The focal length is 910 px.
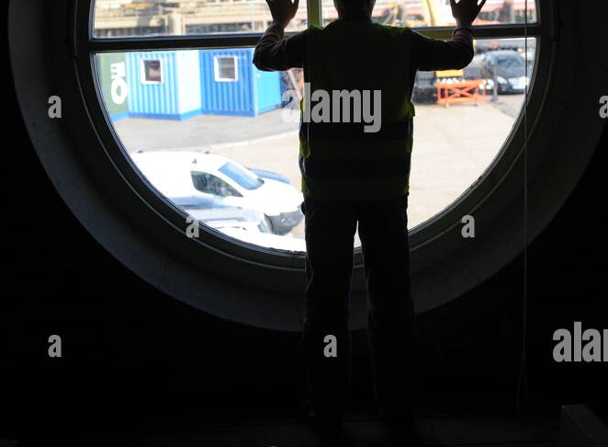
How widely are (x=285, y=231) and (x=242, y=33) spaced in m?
0.75

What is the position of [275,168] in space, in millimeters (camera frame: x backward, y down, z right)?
(-3292, -198, -101)

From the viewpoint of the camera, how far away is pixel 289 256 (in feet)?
11.1

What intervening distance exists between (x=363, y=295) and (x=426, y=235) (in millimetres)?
320

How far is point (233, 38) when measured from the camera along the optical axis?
313cm

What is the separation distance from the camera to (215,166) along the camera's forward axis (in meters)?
3.31

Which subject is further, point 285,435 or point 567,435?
point 285,435

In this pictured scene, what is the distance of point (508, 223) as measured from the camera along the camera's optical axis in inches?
128

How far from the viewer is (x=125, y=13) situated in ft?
10.4

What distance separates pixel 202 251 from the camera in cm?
335

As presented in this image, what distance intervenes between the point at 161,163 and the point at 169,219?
0.68 ft

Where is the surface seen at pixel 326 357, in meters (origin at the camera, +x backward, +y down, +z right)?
(-2.84, 0.41, 0.07)

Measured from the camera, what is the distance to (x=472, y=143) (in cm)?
330

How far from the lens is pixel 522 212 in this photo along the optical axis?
3225mm

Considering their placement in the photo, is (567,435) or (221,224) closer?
(567,435)

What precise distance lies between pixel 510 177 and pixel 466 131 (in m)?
0.23

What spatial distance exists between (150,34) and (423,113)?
3.33 feet

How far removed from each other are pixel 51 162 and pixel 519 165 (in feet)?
5.34

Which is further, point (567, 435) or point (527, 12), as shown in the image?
point (527, 12)

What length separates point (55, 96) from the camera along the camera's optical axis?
126 inches

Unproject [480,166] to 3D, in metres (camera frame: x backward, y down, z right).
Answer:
(-3.32, -0.21, 0.65)
